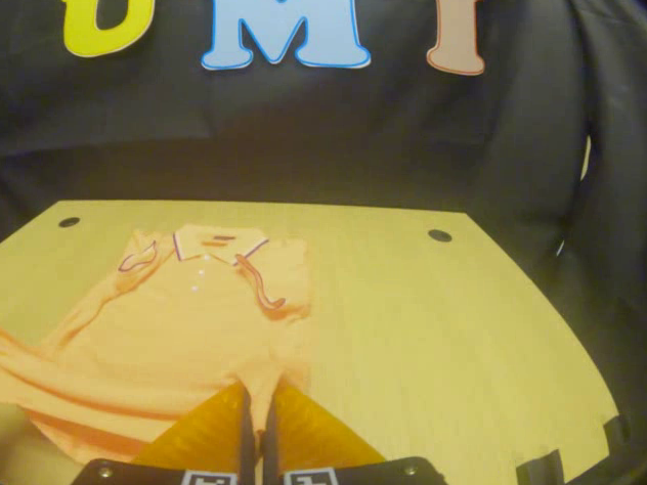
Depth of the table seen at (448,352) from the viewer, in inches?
14.3 in
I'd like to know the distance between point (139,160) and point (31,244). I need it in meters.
0.325 m
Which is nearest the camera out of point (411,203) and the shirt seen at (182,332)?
the shirt seen at (182,332)
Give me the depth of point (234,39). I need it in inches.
20.1 in
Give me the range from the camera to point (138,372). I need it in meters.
0.272 m
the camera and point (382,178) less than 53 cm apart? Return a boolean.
false
